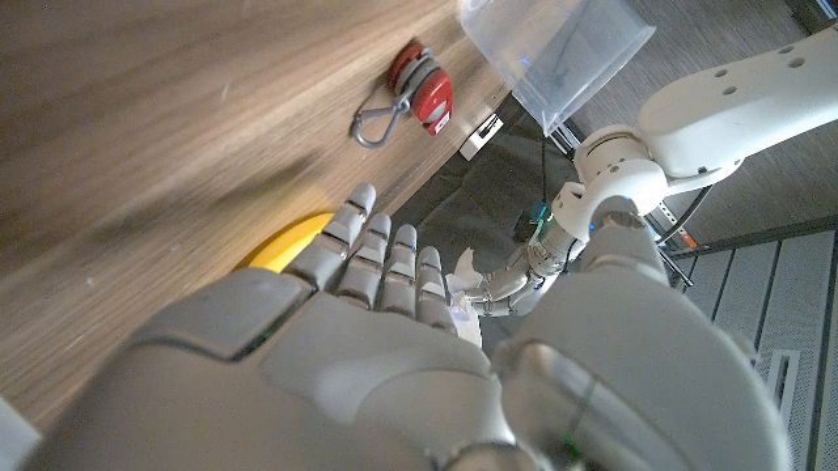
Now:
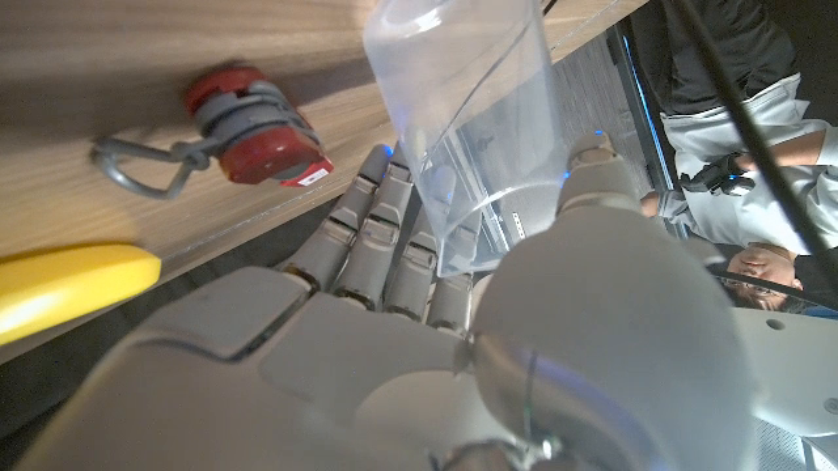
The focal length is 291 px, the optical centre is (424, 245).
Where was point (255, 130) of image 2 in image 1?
[428, 76]
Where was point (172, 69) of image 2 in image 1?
[388, 56]
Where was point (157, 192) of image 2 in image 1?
[377, 144]
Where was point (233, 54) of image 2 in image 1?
[412, 35]
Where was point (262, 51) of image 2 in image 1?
[422, 29]
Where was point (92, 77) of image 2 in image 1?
[365, 70]
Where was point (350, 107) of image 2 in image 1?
[454, 64]
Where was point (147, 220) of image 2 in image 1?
[346, 192]
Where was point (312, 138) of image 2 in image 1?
[449, 79]
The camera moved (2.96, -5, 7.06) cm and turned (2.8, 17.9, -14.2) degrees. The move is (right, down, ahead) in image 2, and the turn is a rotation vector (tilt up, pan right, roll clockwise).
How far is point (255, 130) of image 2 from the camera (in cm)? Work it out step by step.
In image 1: (428, 76)
Lens distortion: small, but non-square pixels can throw off triangulation
Depth by eye ≈ 10.0 cm
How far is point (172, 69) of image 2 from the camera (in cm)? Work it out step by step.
In image 1: (388, 56)
Lens distortion: small, but non-square pixels can throw off triangulation
Depth by eye ≈ 8.7 cm
